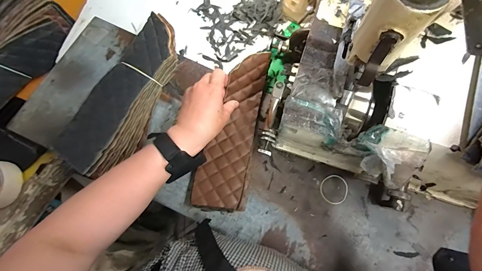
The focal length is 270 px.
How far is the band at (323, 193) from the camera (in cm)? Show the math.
Opposite edges: (333, 174), (333, 205)
Physical span ≈ 5.3 cm
Apparent span = 205 - 174 = 31 px
Depth = focal length × physical span / apparent span = 270 × 5.3 / 31 = 46.2 cm
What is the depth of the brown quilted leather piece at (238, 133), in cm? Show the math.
Opposite edges: (248, 55), (220, 210)
Physical span ≈ 26.3 cm
Apparent span = √((248 - 220)² + (210 - 55)²) = 158 px
Depth = focal length × physical span / apparent span = 270 × 26.3 / 158 = 44.9 cm
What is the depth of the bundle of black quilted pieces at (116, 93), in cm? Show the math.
Opposite edges: (172, 28), (68, 166)
Physical span ≈ 29.2 cm
Apparent span = √((172 - 68)² + (166 - 28)²) = 173 px
Depth = focal length × physical span / apparent span = 270 × 29.2 / 173 = 45.6 cm
